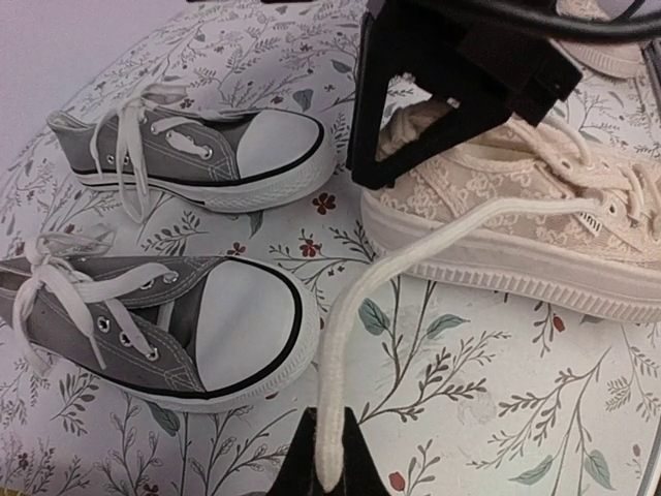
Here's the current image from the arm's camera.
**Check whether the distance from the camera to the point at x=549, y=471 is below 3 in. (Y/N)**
N

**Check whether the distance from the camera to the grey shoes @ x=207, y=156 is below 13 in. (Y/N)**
Y

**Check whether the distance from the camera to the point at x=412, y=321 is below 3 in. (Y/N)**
N

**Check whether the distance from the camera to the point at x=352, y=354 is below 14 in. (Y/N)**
Y

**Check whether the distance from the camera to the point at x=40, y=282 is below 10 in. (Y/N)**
Y

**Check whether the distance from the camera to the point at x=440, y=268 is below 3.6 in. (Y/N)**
N

